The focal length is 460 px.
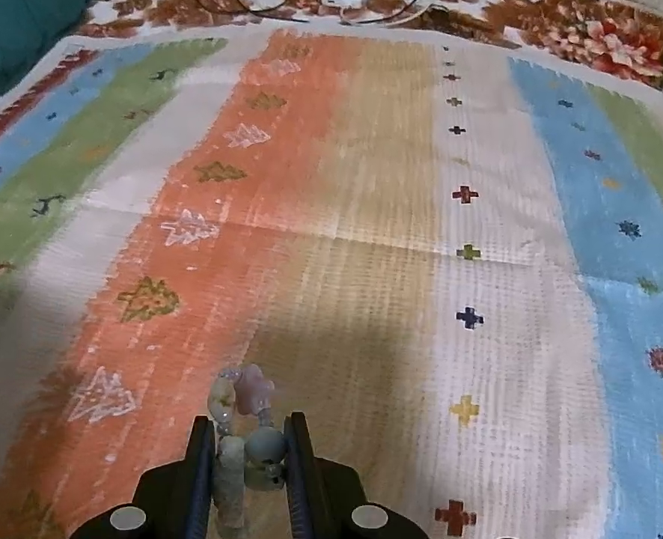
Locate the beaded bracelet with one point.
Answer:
(247, 432)

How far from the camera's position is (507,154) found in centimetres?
38.5

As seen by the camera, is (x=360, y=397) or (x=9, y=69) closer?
(x=360, y=397)

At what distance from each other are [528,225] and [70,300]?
32.2cm

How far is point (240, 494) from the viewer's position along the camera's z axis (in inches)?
4.02

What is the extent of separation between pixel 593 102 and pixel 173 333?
0.548 m

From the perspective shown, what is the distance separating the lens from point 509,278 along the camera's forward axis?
281mm

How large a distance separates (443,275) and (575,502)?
0.509 feet

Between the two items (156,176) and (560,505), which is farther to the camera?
(156,176)

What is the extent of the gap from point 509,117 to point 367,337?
1.034 feet

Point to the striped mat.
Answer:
(520,297)

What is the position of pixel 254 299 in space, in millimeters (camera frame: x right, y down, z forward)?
(-45, 18, 268)

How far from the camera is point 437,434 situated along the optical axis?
21.1 cm

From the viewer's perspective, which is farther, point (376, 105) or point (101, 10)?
point (101, 10)

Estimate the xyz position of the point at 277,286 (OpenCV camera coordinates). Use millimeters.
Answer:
(-32, 10, 275)

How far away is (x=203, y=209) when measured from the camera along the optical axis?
1.073 feet

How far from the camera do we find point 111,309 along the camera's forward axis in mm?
260

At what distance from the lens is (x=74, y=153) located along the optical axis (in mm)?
394

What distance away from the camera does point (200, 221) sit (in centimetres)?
31.7
